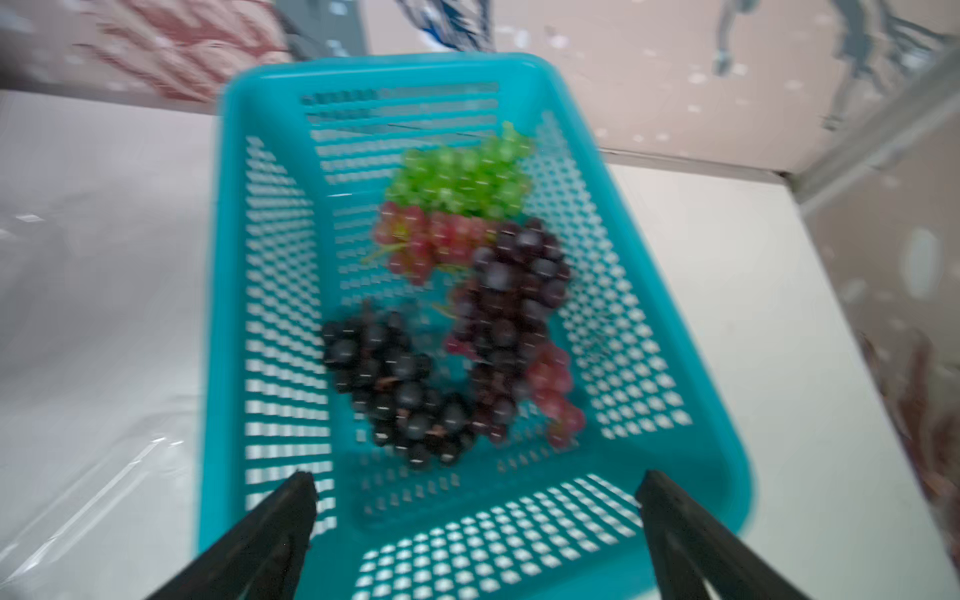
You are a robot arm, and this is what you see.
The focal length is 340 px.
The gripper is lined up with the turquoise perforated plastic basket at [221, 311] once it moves 13.7 centimeters to the left and 0.2 centimeters up.
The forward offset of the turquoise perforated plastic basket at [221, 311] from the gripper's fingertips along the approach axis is 9.2 centimeters.
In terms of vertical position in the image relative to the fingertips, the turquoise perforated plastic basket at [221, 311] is further up.
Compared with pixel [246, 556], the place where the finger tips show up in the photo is higher.
